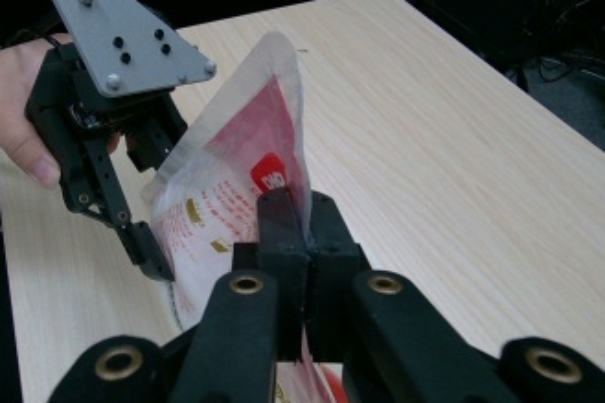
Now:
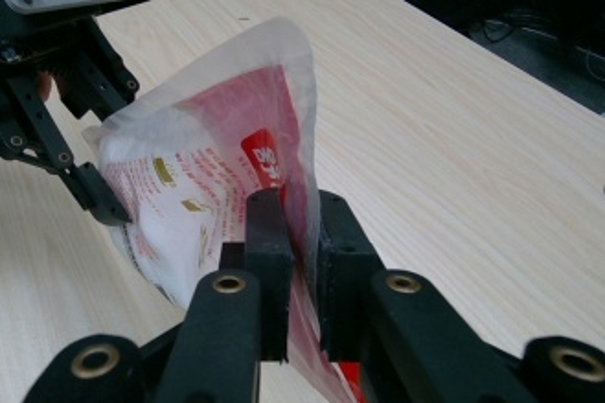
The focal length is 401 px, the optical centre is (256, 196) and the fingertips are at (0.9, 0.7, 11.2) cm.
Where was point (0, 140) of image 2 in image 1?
[70, 197]
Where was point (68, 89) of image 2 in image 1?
[135, 147]
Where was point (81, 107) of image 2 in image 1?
[145, 164]
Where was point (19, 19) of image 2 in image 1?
[105, 100]
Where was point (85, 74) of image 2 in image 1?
[152, 137]
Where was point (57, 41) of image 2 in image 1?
[133, 110]
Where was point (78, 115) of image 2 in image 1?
[140, 168]
